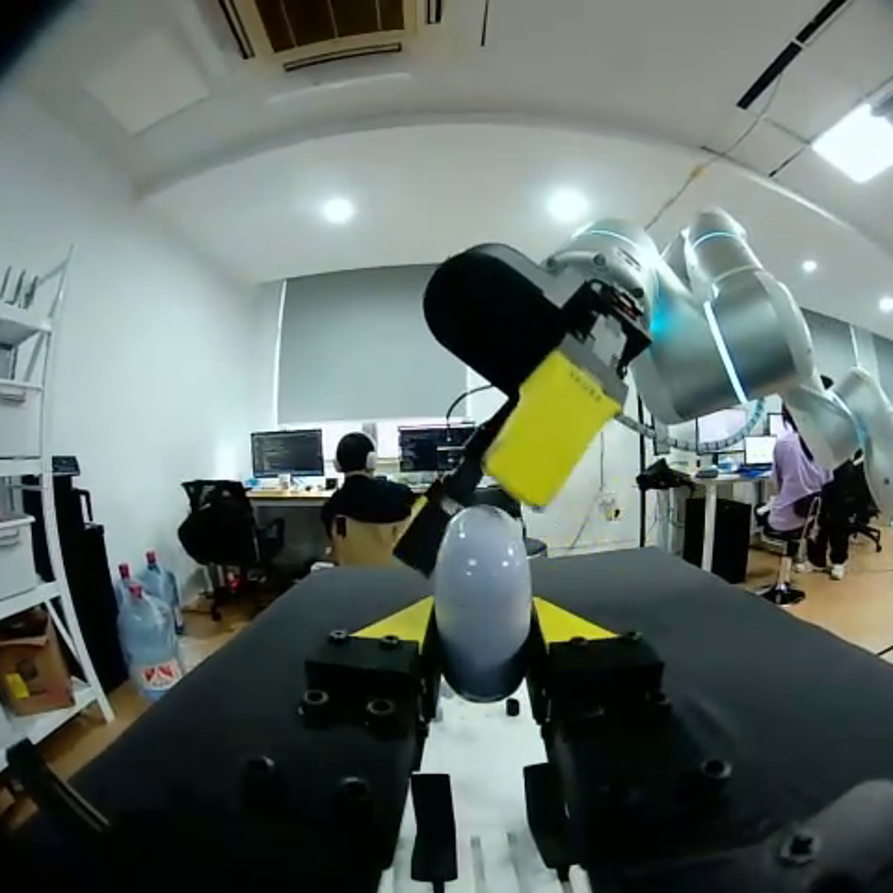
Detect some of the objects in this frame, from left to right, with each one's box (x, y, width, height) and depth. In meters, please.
- black office chair: [179, 480, 132, 140]; 1.688 m
- computer monitor: [251, 428, 75, 50]; 2.554 m
- computer monitor: [398, 424, 78, 49]; 2.749 m
- black computer tower: [683, 499, 69, 85]; 2.056 m
- computer monitor: [744, 435, 34, 30]; 2.470 m

